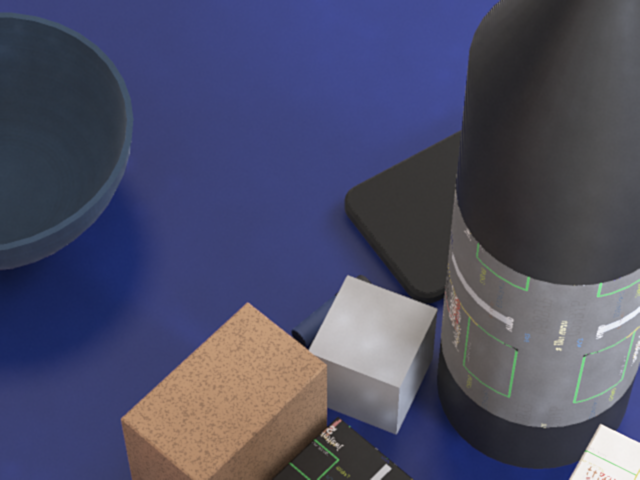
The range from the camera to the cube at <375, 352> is 0.851 m.
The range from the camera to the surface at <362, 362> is 0.848 m.
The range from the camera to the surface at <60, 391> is 0.890 m.
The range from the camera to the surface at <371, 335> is 0.855 m.
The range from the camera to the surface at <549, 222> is 0.706 m.
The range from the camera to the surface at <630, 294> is 0.756 m.
